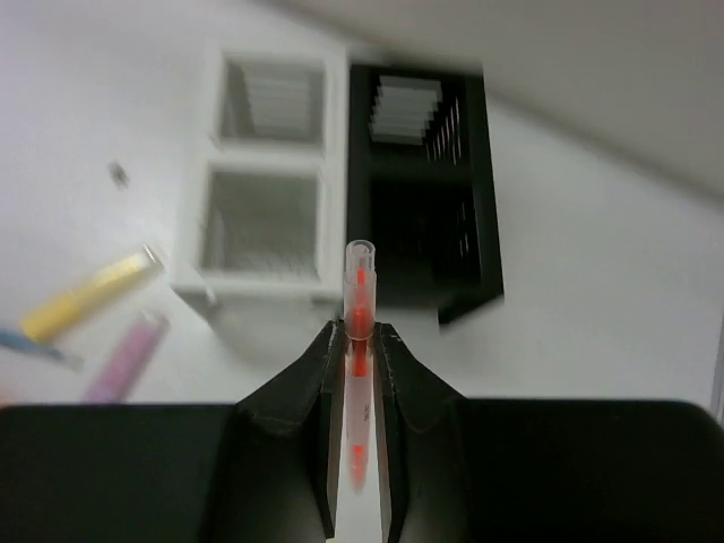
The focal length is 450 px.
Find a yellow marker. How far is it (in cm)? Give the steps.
Position in the image: (57, 316)
Edges: (82, 282), (97, 306)
Span in the image = sqrt((97 - 82)**2 + (306 - 282)**2) = 28 px
Actual span ~ 2.3 cm
Depth = focal length * actual span / span in the image = 450 * 2.3 / 28 = 37.0 cm
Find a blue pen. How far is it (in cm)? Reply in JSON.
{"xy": [46, 351], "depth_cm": 36.2}
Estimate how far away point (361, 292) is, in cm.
13.6
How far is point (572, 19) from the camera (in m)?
0.391
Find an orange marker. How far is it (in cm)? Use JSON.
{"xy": [360, 279], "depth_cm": 13.4}
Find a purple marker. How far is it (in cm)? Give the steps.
Position in the image: (111, 385)
Edges: (113, 352), (140, 370)
Span in the image = sqrt((140 - 113)**2 + (370 - 352)**2) = 32 px
Actual span ~ 2.6 cm
Depth = focal length * actual span / span in the image = 450 * 2.6 / 32 = 36.6 cm
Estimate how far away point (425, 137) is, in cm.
41.9
